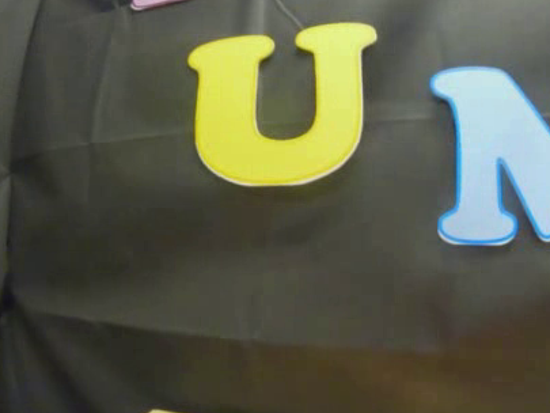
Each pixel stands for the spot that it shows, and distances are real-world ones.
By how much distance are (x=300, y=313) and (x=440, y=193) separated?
0.322m

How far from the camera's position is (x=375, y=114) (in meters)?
0.731

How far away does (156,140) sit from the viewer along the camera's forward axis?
0.864 metres

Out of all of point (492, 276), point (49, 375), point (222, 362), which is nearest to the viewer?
point (492, 276)

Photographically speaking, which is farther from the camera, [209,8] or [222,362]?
[209,8]

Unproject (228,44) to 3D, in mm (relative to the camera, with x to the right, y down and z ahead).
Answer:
(-94, -397, 868)

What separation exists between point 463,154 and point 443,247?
0.587ft

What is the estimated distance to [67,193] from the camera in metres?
0.912

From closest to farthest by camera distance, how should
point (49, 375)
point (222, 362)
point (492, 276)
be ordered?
point (492, 276), point (222, 362), point (49, 375)

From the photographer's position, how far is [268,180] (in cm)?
76.8

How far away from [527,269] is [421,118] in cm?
33.2

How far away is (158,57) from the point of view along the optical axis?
935 millimetres

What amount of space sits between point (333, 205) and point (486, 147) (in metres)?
0.283

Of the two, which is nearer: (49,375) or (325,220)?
(325,220)

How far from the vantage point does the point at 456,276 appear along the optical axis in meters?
0.636

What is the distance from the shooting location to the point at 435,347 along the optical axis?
62.3cm

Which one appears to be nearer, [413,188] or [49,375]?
[413,188]

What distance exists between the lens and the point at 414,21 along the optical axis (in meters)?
0.752

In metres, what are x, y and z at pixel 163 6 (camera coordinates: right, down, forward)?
(-0.273, -0.592, 0.980)

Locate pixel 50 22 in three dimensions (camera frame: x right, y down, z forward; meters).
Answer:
(-0.668, -0.675, 1.104)

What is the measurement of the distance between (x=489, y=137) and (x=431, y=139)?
0.329 feet

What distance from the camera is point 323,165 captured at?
744 millimetres

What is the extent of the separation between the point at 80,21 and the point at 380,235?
1.057m
